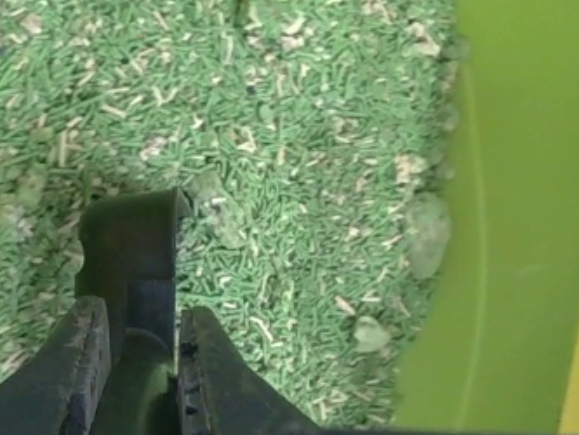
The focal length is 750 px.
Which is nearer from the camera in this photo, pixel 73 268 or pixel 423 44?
pixel 73 268

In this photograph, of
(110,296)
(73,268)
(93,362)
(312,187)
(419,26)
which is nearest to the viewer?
(93,362)

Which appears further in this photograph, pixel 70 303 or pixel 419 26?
pixel 419 26

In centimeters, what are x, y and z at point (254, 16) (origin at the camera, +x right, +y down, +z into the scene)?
(-1.3, -7.0, 26.6)

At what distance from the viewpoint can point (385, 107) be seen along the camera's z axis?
309 millimetres

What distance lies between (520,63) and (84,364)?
253 millimetres

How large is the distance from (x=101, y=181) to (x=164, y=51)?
5.0cm

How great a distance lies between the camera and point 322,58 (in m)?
0.290

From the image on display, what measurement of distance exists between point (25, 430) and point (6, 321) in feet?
0.541

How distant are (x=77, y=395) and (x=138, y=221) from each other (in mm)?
91

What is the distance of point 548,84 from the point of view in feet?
1.009

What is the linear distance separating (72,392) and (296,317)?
0.680 feet

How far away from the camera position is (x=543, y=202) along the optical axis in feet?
0.995

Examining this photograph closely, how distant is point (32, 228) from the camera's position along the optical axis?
23.4cm

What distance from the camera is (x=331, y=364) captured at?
0.308 m

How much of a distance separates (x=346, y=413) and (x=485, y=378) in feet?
0.181

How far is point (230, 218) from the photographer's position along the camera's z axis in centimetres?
27.6

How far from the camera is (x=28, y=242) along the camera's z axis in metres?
0.234

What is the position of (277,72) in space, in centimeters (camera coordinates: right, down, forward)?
(-0.6, -5.3, 28.1)

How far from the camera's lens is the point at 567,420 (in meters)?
0.272

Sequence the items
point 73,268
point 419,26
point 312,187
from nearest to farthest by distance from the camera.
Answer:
point 73,268, point 312,187, point 419,26

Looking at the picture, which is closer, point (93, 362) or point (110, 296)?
point (93, 362)

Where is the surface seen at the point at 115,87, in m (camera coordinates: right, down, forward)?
(-0.058, -0.043, 0.246)
